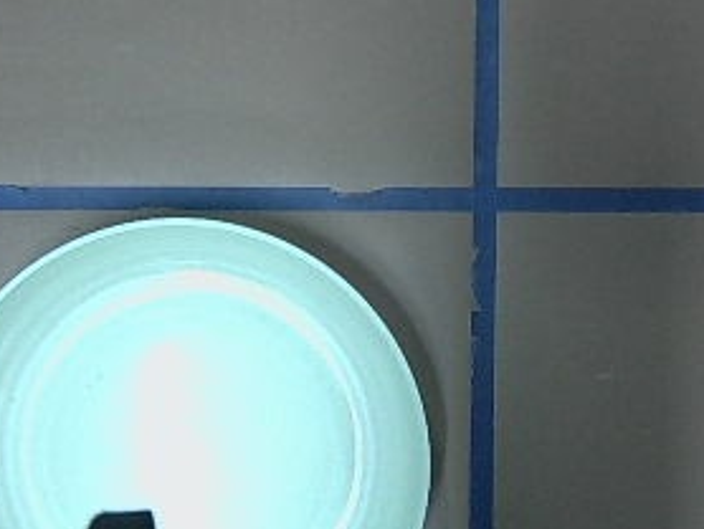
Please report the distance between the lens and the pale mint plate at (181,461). 49.2 cm
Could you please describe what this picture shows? A shiny, pale mint round plate sits on a dull grey surface marked with crossing strips of blue tape, with a small dark object showing at the bottom edge.
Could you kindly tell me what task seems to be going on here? Possibly handling a plate
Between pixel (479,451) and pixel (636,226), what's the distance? 11.4 cm
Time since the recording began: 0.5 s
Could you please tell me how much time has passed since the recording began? 0.5 seconds have passed since the recording began.
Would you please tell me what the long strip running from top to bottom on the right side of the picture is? Blue tape
